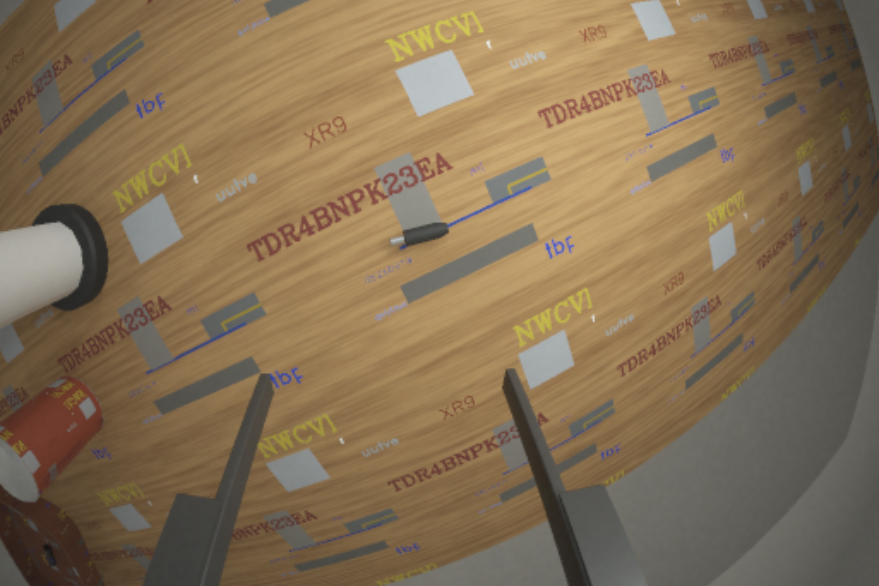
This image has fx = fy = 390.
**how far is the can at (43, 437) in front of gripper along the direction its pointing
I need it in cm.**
2.5

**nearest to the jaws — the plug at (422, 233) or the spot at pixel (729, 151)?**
plug at (422, 233)

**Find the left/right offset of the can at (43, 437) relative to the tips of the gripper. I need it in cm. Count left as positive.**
27.0

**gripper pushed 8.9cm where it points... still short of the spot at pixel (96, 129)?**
yes

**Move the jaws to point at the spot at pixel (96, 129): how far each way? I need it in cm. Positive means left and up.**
23.6, 10.2

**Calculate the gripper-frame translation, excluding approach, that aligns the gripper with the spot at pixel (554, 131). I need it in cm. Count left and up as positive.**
-13.2, 8.2

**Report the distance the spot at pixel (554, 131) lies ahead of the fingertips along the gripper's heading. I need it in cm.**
18.3

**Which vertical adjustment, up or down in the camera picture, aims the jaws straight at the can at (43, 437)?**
down

